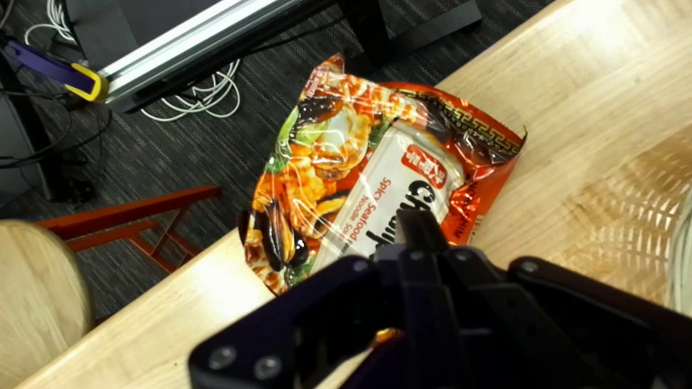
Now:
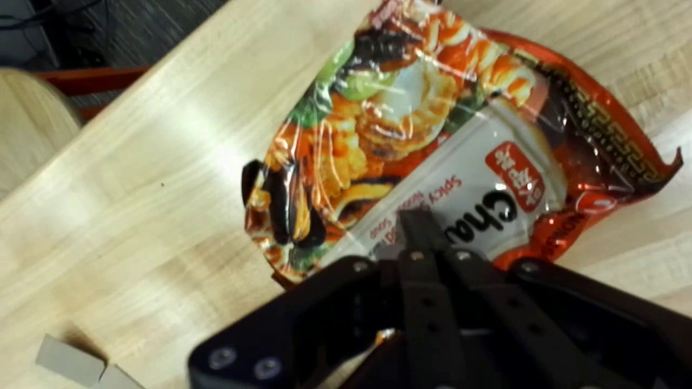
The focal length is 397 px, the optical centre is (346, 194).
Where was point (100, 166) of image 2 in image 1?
[123, 348]
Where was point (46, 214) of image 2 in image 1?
out of view
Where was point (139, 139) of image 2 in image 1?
[159, 328]
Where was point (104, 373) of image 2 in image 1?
out of view
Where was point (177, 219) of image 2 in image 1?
out of view
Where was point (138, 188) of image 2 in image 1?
[154, 366]
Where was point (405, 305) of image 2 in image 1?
on the gripper
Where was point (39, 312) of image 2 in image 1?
out of view
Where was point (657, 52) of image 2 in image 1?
hidden
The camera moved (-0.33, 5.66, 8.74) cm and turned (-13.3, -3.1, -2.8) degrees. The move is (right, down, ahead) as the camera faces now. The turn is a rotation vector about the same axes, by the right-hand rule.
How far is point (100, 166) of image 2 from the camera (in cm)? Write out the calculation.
Match in image 1: (123, 348)
Lens distortion: small
Without the rotation = (123, 348) rotated by (13.3, 3.1, 2.8) degrees = (157, 237)
Disparity in y = 237 − 166 = 71 px
Pixels from centre = 237 − 194 = 43 px
Depth = (focal length × move down − pixels from centre × move ahead) / disparity = (397 × 5.66 − 43 × 8.74) / 71 = (2247.02 − 375.82) / 71 = 1871.2 / 71 = 26.4 cm
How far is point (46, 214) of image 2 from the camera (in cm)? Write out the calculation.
Match in image 1: out of view, so can't triangulate
Depth ≈ 28.6 cm
